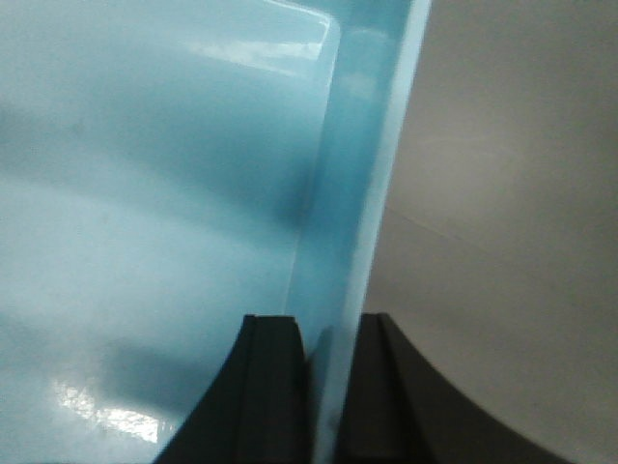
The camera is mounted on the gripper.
Pixel x=272, y=88 sits deeper in the scene than pixel x=331, y=397, by 4.0 inches.
Pixel x=162, y=256 sits deeper in the scene than pixel x=383, y=62, by 2.2 inches.
The distance from the camera to pixel x=325, y=165 comes out to 6.7 inches.
The estimated distance from pixel x=383, y=62 to pixel x=331, y=397 is 3.1 inches.
